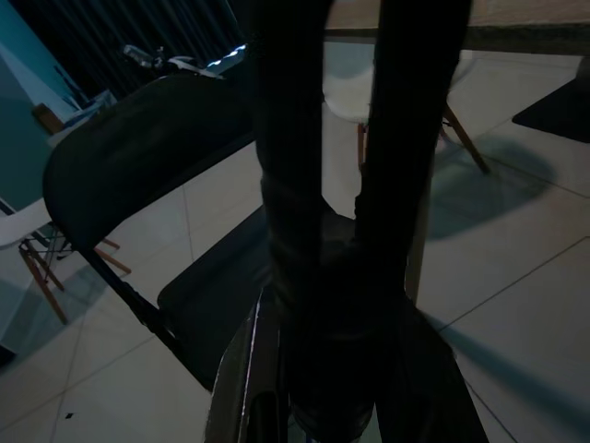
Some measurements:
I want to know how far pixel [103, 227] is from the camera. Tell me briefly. Approximately 65.9 centimetres.
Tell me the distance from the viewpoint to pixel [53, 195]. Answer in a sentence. It's about 62.2 centimetres away.
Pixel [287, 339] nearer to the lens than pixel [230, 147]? yep
